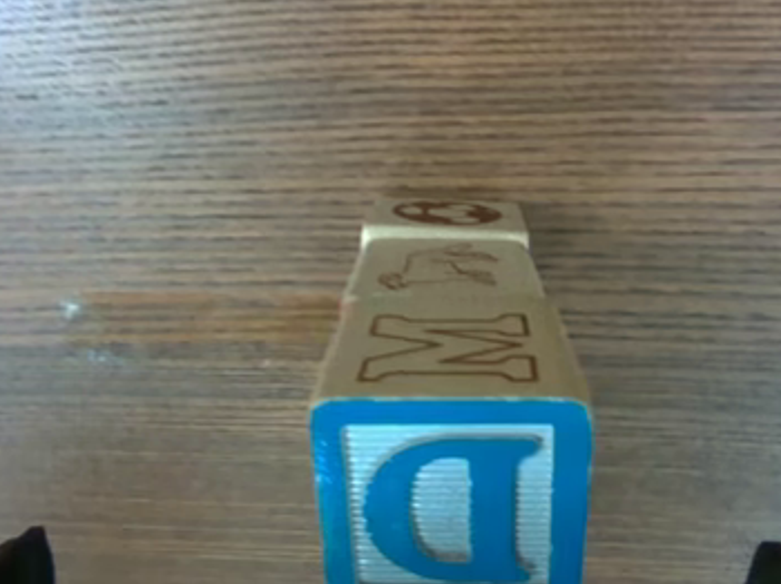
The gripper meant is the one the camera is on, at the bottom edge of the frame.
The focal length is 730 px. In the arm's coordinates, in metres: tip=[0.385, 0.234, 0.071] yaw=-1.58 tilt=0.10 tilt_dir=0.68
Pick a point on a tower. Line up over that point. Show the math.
Tower: at (449, 495)
Where the gripper would land: (395, 575)
Offset right in the picture ≈ 0.007 m
Offset up in the picture ≈ 0.018 m
Picture right, in the arm's axes = (cos(yaw), sin(yaw)) = (cos(-1.58), sin(-1.58)) = (-0.009, -1.000)
Picture up, in the arm's axes = (-sin(yaw), cos(yaw)) = (1.000, -0.009)
Move = offset right × picture right + offset up × picture up = 0.007 × (-0.009, -1.000) + 0.018 × (1.000, -0.009) = (0.018, -0.007) m
New position = tip + move = (0.385, 0.234) + (0.018, -0.007) = (0.403, 0.227) m
Length of the move = √(0.018² + (-0.007)²) = 0.019 m
Lined up to begin with (within 0.02 m)? 0.019 < 0.02, so yes
